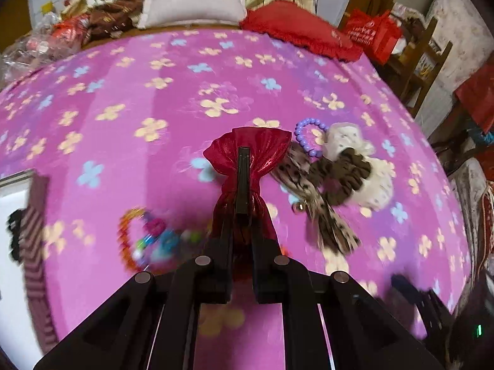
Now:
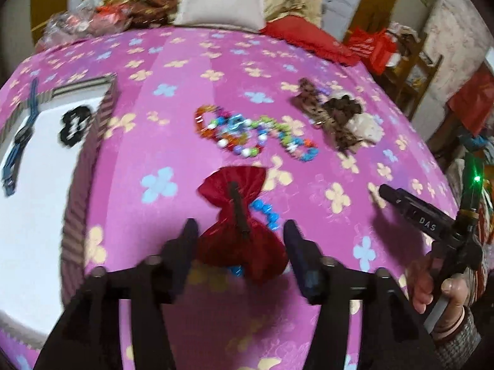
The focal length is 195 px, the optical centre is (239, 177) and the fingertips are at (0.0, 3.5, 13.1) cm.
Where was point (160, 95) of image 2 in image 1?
[84, 186]
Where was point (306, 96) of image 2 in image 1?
[288, 164]
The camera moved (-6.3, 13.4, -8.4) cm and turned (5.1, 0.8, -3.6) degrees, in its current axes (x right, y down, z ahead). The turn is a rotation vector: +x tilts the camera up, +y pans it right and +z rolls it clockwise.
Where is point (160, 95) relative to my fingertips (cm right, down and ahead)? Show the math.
In image 1: (84, 186)
Lens distortion: too large to triangulate
Depth ≈ 24.9 cm
Right of the camera ≈ -11.5 cm
Down from the camera ≈ -11.9 cm
Offset = (right, down, depth) - fingertips = (-11.5, -11.9, 24.9) - (0.0, 3.5, 13.1) = (-11.5, -15.4, 11.8) cm
Would the fingertips close on that exact spot? no
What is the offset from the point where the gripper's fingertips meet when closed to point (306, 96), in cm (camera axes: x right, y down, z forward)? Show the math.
In image 1: (288, 164)
Lens distortion: too large to triangulate
Depth ≈ 27.3 cm
Right of the camera ≈ 10.5 cm
Down from the camera ≈ -12.7 cm
Offset = (right, down, depth) - fingertips = (10.5, -12.7, 27.3) - (0.0, 3.5, 13.1) = (10.5, -16.2, 14.2) cm
Would the fingertips close on that exact spot? no
